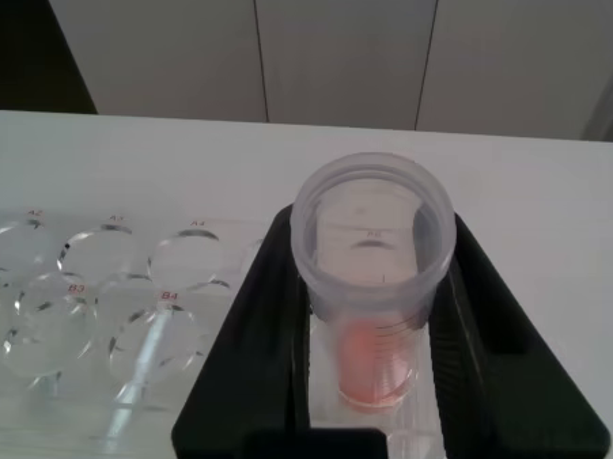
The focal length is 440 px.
Please tell me the depth of pixel (330, 116) as seen from the camera. [m]

1.153 metres.

Please report the distance between the lens and pixel (29, 334). [m]

0.222 metres.

How far away does pixel (475, 99) sit from the point where this was shot? [m]

0.963 metres.

